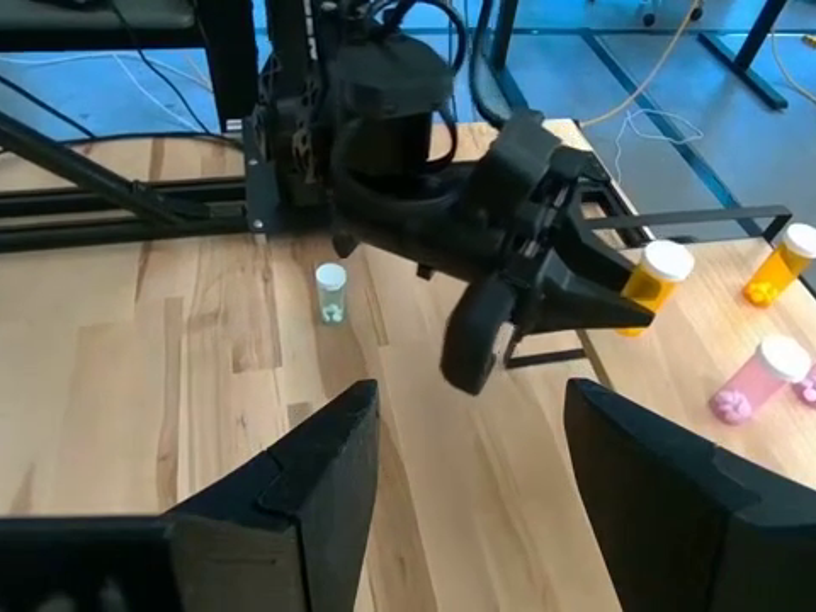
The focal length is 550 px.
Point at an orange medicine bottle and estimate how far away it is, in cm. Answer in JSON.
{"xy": [801, 247], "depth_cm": 36.2}
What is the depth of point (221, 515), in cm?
5.7
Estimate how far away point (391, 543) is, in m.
0.410
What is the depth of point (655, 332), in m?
0.377
